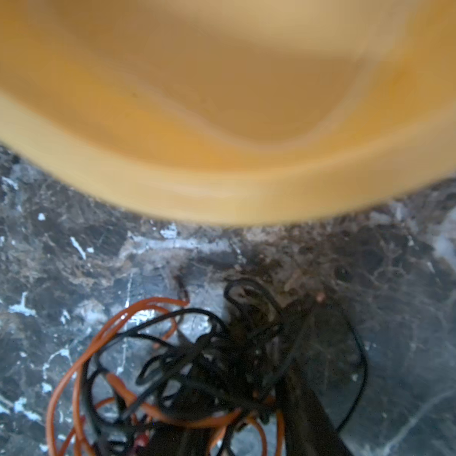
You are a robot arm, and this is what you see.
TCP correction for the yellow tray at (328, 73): Right 28 millimeters, then up 92 millimeters
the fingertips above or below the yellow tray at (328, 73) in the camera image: Below
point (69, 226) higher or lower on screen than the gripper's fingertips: Higher
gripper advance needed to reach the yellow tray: 32 millimeters
